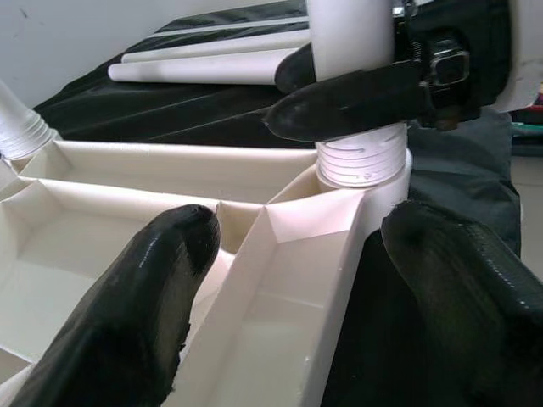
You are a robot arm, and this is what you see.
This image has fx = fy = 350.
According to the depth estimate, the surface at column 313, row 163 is 26.3 cm from the camera.
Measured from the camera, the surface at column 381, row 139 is 18.7 cm away.
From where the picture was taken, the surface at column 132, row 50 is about 82.2 cm away.
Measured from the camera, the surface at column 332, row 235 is 22.2 cm away.
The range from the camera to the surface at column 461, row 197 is 28.6 cm.
